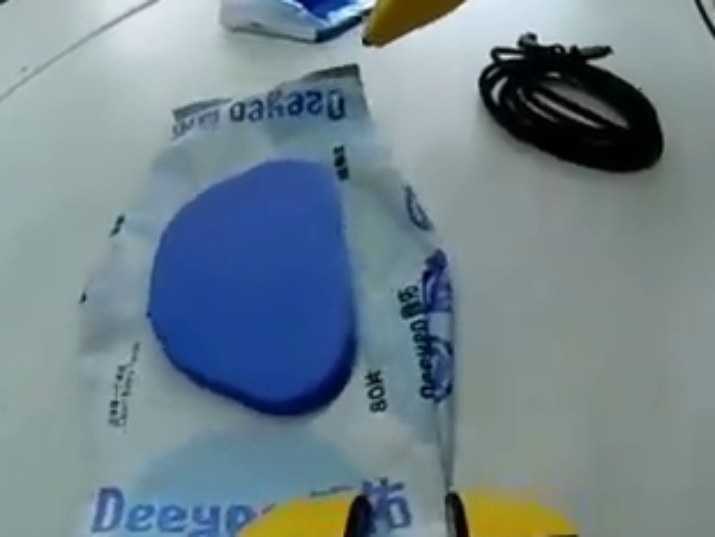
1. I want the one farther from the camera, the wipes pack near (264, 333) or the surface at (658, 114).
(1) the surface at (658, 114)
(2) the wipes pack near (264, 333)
1
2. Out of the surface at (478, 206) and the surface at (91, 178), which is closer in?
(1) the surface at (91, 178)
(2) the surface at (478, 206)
2
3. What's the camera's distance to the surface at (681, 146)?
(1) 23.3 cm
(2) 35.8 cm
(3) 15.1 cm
1
